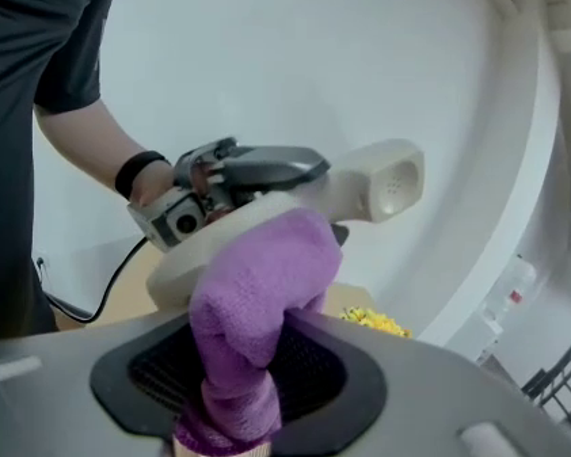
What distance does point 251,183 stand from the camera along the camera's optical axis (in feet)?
0.494

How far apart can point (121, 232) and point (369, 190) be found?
2.720ft

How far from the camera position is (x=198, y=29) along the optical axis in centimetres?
42.5

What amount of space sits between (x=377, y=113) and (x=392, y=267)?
29.73 inches

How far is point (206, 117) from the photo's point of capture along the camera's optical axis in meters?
0.554

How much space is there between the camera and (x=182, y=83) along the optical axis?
0.489 meters

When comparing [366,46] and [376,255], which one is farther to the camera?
[376,255]

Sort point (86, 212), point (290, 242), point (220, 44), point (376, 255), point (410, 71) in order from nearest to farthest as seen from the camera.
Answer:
point (290, 242) → point (220, 44) → point (86, 212) → point (410, 71) → point (376, 255)

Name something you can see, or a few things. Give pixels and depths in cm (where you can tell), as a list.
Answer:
- cloth (259, 297): 8.4 cm
- handset (358, 185)

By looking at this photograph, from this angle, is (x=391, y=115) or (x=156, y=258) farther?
(x=391, y=115)

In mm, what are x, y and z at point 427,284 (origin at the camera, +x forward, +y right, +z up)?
(1028, 770, -304)

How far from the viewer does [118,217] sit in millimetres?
593

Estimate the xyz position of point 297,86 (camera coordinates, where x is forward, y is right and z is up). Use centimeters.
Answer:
(58.3, 5.6, 45.9)

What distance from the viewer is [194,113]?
539mm

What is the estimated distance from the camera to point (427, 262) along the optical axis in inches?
41.71

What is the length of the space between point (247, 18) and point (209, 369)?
2.670ft

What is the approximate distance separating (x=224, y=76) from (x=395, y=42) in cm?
66.7

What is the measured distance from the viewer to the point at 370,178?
122 millimetres
